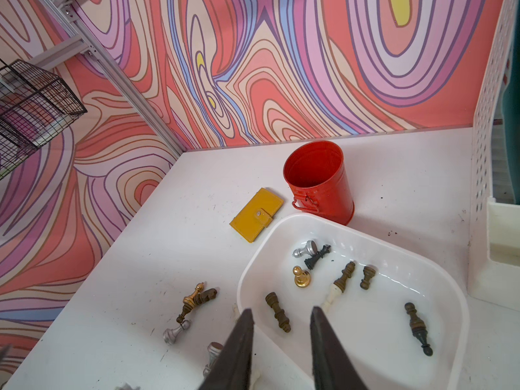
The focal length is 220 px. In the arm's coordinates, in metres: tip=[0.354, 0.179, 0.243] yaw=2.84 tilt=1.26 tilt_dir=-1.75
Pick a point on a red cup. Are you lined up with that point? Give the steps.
Red cup: pixel (314, 172)
Going straight down, the gripper lands at: (354, 384)
Offset right in the image ≈ -0.004 m
Offset up in the image ≈ 0.275 m
Image right, in the arm's axes = (cos(yaw), sin(yaw)) = (cos(2.84), sin(2.84)) = (-0.955, 0.297)
Image up, in the arm's axes = (-sin(yaw), cos(yaw)) = (-0.297, -0.955)
Move = offset right × image right + offset up × image up = -0.004 × (-0.955, 0.297) + 0.275 × (-0.297, -0.955) = (-0.078, -0.264) m
New position = tip + move = (0.354, 0.179) + (-0.078, -0.264) = (0.276, -0.085) m
Length of the move = √((-0.078)² + (-0.264)²) = 0.275 m
Lined up (within 0.02 m)? 0.275 ≥ 0.02, so no
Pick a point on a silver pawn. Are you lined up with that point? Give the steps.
Silver pawn: pixel (171, 333)
Going straight down, the gripper lands at: (354, 384)
Offset right in the image ≈ -0.285 m
Offset up in the image ≈ 0.068 m
Image right, in the arm's axes = (cos(yaw), sin(yaw)) = (cos(2.84), sin(2.84)) = (-0.955, 0.297)
Image up, in the arm's axes = (-sin(yaw), cos(yaw)) = (-0.297, -0.955)
Move = offset right × image right + offset up × image up = -0.285 × (-0.955, 0.297) + 0.068 × (-0.297, -0.955) = (0.252, -0.150) m
New position = tip + move = (0.354, 0.179) + (0.252, -0.150) = (0.606, 0.029) m
Length of the move = √(0.252² + (-0.150)²) = 0.293 m
Lined up (within 0.02 m)? 0.293 ≥ 0.02, so no
